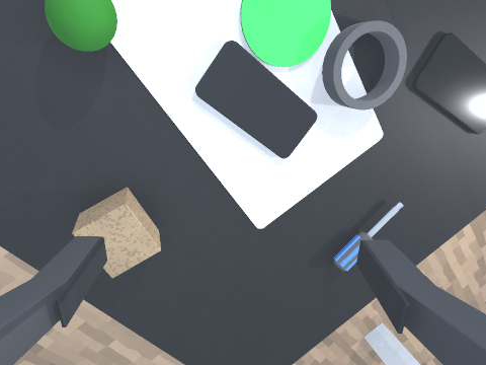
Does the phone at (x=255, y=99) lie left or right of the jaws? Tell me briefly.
The phone at (x=255, y=99)? right.
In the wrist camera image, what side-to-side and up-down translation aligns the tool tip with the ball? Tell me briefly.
Move the gripper 120 millimeters left and 90 millimeters up.
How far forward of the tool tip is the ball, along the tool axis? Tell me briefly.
180 millimeters.
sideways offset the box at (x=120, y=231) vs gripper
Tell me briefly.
Estimate: 118 millimeters left.
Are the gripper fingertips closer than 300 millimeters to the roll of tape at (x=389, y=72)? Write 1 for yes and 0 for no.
0
